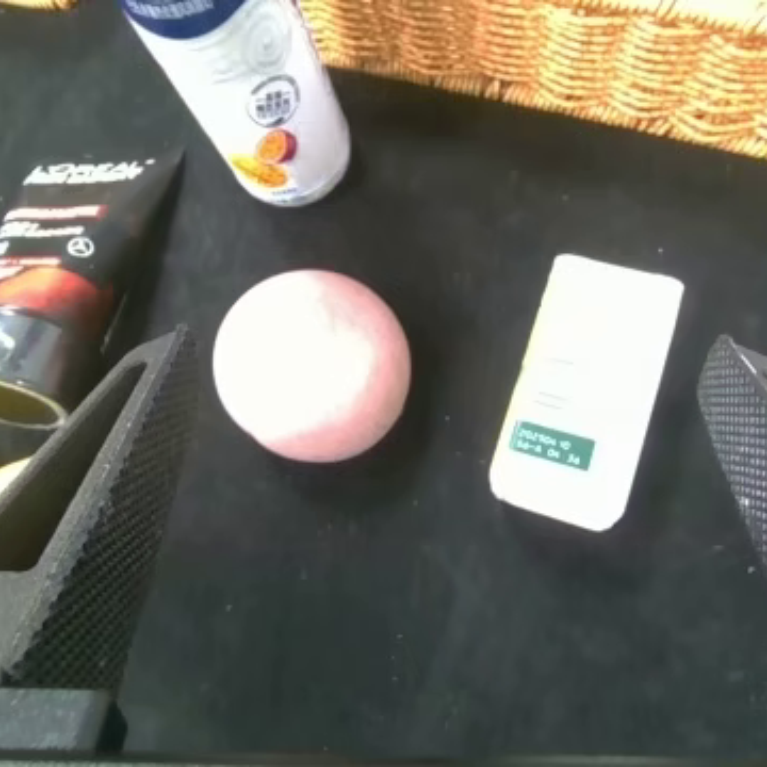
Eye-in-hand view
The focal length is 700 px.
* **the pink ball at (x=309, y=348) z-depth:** 22.3 cm
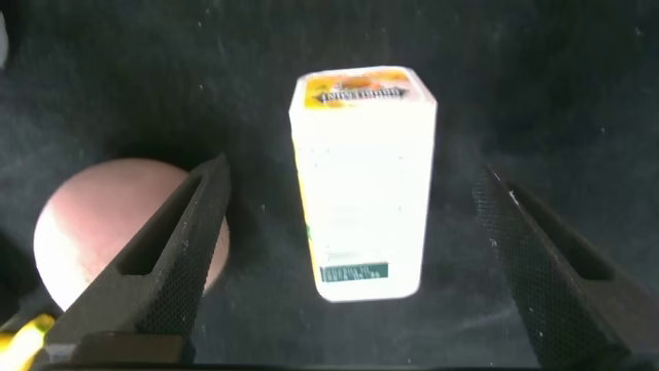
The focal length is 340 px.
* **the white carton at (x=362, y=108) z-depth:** 8.8 cm
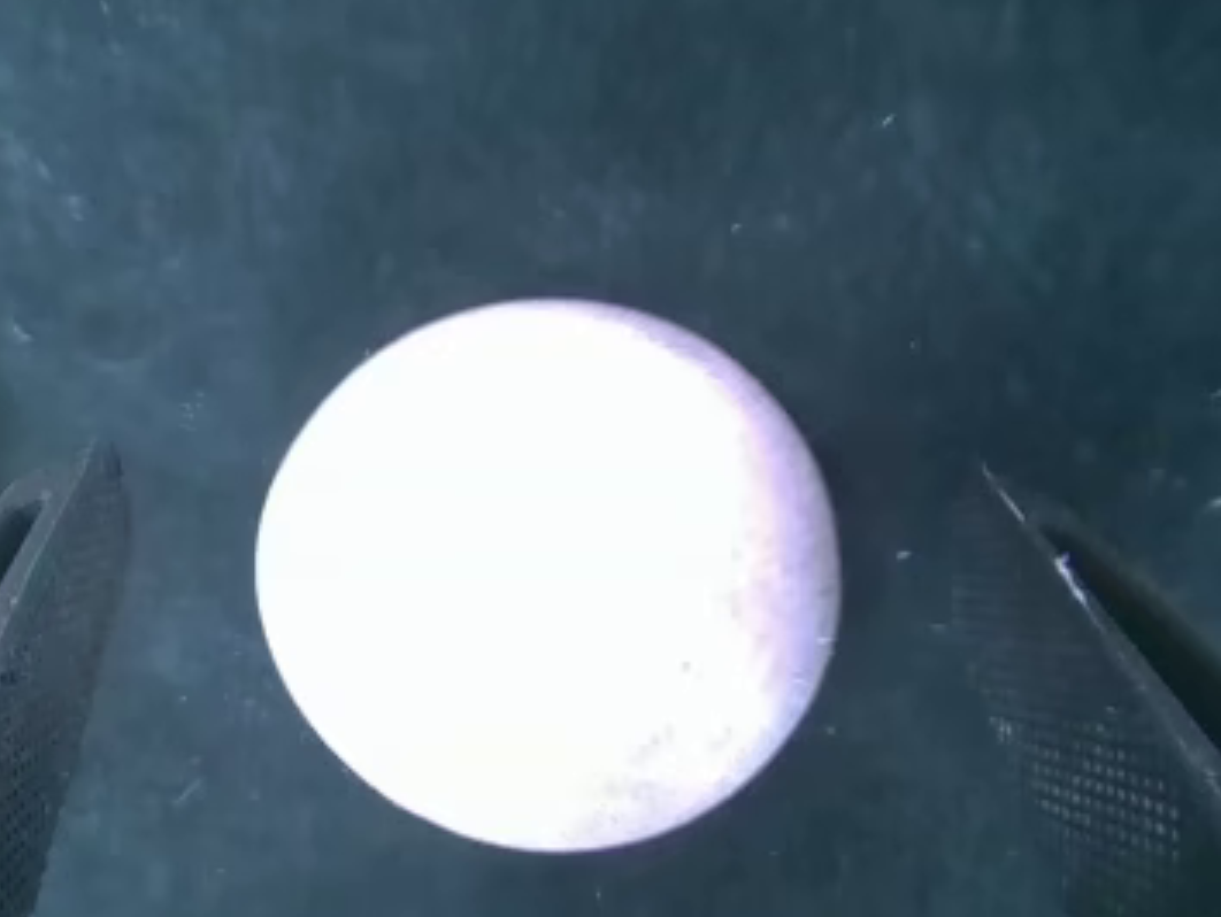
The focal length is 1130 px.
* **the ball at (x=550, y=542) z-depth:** 11.1 cm
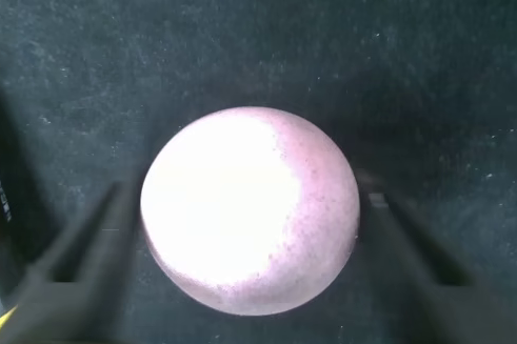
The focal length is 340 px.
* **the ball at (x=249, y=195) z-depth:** 8.3 cm
